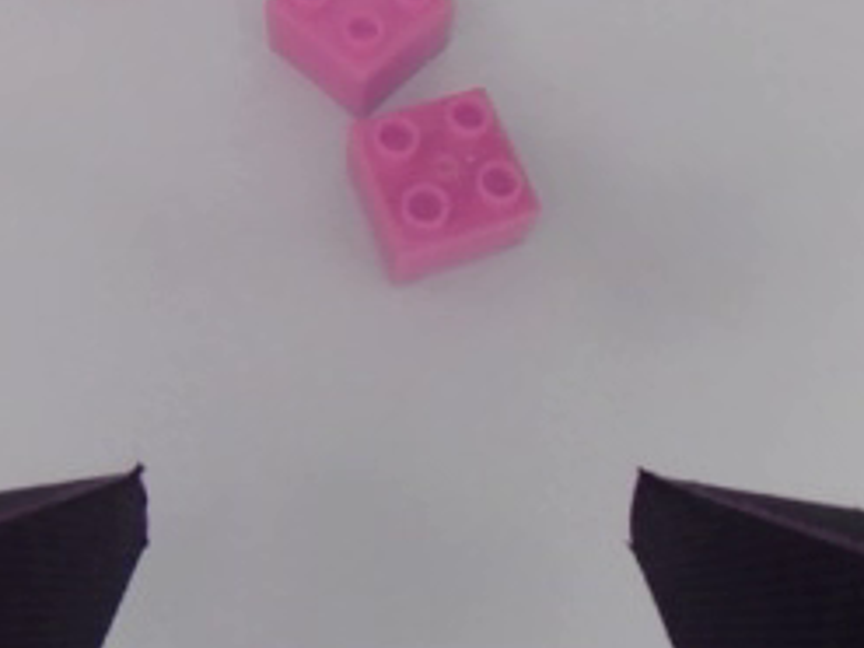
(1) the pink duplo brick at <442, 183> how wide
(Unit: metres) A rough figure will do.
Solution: 0.03 m
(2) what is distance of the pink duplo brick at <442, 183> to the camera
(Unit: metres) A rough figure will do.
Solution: 0.16 m
